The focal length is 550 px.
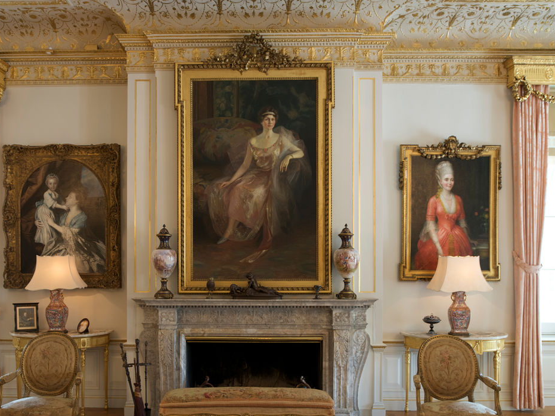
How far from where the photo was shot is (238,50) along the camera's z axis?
622cm

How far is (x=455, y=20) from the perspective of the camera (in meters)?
6.94

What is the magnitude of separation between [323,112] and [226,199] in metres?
1.47

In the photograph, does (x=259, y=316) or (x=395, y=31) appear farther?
(x=395, y=31)

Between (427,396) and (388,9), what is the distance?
164 inches

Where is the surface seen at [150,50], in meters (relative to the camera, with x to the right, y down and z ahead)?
(-1.48, -1.83, 6.38)

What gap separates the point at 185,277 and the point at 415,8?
4.08m

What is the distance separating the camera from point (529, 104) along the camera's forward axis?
275 inches

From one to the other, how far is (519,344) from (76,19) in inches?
261

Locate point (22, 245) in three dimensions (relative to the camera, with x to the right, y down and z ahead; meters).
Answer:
(-3.15, 0.47, 6.63)

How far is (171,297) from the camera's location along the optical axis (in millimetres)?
5976

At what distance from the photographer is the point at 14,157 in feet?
21.9

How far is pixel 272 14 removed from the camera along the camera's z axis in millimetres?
6374

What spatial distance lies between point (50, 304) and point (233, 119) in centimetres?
296

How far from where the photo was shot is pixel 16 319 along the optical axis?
6.43m

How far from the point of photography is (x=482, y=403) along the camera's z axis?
690cm

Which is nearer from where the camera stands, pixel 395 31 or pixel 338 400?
pixel 338 400

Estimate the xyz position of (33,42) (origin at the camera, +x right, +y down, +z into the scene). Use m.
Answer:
(-3.09, -2.10, 6.84)

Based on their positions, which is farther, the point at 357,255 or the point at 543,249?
the point at 543,249

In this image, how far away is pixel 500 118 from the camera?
7085 millimetres

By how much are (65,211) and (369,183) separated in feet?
12.1
